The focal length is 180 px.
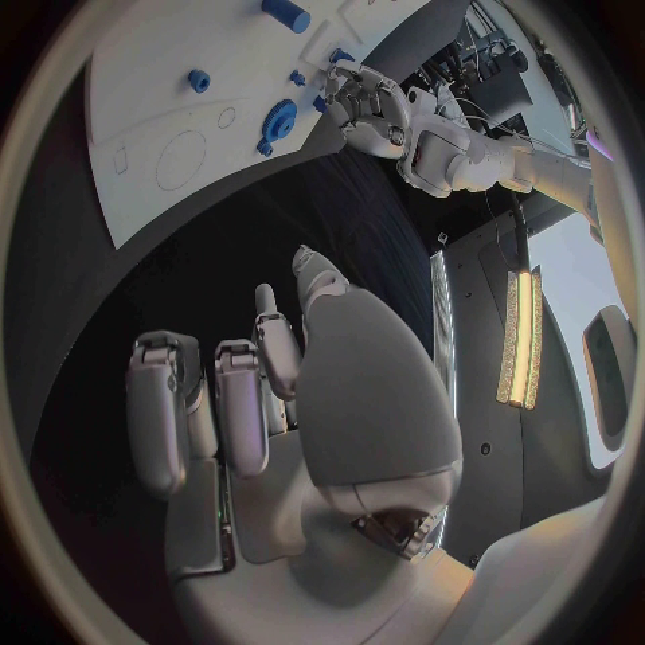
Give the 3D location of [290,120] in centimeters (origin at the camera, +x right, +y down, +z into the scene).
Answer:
(-4.1, -24.2, 20.7)

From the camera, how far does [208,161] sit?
170 mm

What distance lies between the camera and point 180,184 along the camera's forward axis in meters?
0.16

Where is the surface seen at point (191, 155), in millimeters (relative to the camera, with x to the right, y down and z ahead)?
(-139, -146, 137)

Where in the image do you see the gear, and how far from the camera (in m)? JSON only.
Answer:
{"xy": [281, 121], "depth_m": 0.198}

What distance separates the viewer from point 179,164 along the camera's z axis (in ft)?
0.43

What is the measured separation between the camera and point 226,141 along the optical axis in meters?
0.17

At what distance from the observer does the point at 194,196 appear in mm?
215

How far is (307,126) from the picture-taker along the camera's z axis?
0.29 metres

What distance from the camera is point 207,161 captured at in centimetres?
16.8

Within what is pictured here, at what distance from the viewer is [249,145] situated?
0.21 meters
